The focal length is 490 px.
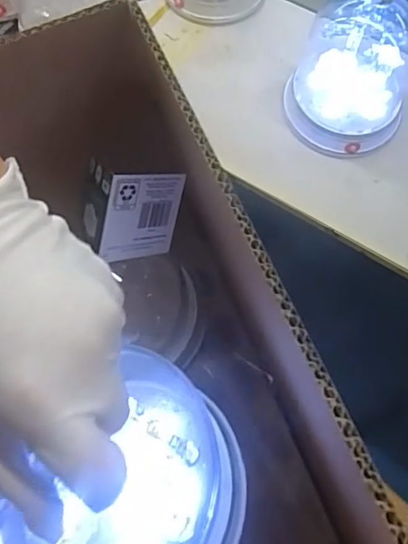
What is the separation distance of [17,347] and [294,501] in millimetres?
382

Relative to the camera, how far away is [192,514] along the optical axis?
36.1 cm

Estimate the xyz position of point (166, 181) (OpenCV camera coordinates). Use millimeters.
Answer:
(-29, -72, 377)

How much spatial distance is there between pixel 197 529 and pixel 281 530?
16.0cm

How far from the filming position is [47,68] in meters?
0.364

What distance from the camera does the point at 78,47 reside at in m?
0.345

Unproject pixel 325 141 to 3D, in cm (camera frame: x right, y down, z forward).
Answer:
(15.2, -16.4, 58.6)

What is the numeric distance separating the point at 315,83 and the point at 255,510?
457 mm

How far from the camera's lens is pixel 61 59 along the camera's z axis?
0.356 metres

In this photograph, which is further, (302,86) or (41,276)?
(302,86)

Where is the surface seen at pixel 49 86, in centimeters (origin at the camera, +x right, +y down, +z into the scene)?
(-12.3, -14.9, 37.6)

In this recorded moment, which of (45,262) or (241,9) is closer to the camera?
(45,262)

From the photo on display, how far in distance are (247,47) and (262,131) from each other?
136 millimetres

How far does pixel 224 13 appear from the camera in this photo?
2.069 feet

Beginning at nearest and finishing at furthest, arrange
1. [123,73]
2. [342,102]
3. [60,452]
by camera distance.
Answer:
1. [60,452]
2. [123,73]
3. [342,102]

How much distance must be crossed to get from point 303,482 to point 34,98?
41.5 cm

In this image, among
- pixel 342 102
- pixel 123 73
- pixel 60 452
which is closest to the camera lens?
pixel 60 452

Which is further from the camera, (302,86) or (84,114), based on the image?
(302,86)

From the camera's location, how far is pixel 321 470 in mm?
503

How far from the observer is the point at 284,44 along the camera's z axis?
0.636 meters

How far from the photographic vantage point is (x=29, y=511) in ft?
0.735

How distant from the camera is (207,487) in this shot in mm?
368

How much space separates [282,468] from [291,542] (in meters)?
0.054
